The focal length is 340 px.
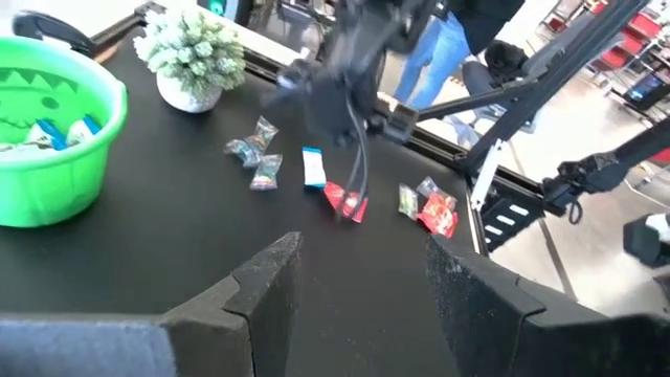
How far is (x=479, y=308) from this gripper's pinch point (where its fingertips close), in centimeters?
4.2

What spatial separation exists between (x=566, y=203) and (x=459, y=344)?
0.883 meters

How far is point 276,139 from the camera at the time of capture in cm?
58.1

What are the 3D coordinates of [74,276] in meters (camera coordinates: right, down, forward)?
(-0.260, 0.085, 0.333)

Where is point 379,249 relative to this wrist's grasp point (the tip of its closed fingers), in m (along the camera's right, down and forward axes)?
(0.054, 0.070, 0.409)

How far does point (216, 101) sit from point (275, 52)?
0.280m

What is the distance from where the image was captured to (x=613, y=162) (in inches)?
27.26

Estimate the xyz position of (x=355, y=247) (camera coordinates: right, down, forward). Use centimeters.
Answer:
(2.7, 8.3, 50.1)

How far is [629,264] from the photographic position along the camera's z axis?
2.593 meters

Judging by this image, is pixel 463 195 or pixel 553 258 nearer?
pixel 463 195

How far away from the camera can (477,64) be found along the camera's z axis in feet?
8.506

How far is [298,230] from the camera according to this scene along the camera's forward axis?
479 mm

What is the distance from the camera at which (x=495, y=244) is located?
888mm

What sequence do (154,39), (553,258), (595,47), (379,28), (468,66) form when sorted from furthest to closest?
(468,66)
(553,258)
(595,47)
(154,39)
(379,28)

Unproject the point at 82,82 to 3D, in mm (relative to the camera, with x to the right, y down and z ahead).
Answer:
(-267, -115, 352)

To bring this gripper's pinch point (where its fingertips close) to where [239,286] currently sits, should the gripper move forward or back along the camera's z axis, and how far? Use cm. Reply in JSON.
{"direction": "back", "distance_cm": 4.1}

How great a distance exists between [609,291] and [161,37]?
286.7 centimetres

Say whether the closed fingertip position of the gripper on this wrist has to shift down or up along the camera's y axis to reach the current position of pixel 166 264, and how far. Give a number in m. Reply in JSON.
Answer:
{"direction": "down", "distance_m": 0.062}

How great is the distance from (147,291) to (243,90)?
40.4cm

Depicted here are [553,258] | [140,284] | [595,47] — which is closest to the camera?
[140,284]

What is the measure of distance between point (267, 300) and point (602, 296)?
2.810 metres

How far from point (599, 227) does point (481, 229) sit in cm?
285.6

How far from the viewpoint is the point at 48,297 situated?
1.030ft

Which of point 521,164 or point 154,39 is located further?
point 521,164

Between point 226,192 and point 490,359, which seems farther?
point 226,192

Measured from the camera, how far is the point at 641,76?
14.355ft

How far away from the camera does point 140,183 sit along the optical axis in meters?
0.427
